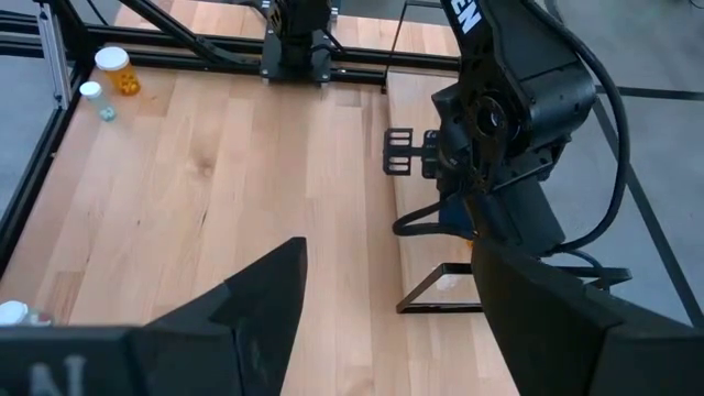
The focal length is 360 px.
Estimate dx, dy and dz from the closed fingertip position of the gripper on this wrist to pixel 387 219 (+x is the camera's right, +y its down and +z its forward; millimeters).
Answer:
(46, 21, 441)

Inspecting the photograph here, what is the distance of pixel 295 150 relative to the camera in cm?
58.9

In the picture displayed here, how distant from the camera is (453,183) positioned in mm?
345

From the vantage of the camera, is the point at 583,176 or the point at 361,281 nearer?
the point at 361,281

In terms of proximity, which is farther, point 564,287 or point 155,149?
point 155,149

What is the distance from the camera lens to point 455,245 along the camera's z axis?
1.626ft

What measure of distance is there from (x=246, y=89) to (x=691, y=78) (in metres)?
2.834

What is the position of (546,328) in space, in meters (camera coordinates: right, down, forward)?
(0.039, 0.027, 0.070)

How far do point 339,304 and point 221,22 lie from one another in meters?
0.592

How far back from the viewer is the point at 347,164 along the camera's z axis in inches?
23.18

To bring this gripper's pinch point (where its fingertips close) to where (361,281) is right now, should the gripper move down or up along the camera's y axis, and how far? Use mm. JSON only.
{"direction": "down", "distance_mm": 104}

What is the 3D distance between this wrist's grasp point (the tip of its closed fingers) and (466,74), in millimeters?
189

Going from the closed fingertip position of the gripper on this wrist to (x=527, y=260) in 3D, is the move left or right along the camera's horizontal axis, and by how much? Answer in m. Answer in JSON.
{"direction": "right", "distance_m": 0.032}

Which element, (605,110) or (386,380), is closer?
(386,380)

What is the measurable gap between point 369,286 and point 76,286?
0.381 meters

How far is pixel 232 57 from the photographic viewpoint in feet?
2.064

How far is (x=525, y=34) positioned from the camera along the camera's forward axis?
23.0cm

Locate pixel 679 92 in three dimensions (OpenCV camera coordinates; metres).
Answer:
(1.974, -0.605, 2.107)

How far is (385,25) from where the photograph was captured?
760 millimetres

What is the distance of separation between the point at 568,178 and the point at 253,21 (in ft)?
5.246

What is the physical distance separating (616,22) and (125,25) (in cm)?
293.9

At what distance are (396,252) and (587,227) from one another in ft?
4.743

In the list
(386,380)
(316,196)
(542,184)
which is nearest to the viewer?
(386,380)

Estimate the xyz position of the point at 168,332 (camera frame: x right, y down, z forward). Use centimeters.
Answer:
(-2.3, 1.8, 4.5)

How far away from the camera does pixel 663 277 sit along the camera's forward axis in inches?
59.55

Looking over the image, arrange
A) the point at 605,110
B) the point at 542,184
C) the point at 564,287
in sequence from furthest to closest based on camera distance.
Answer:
1. the point at 605,110
2. the point at 542,184
3. the point at 564,287

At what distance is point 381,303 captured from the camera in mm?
490
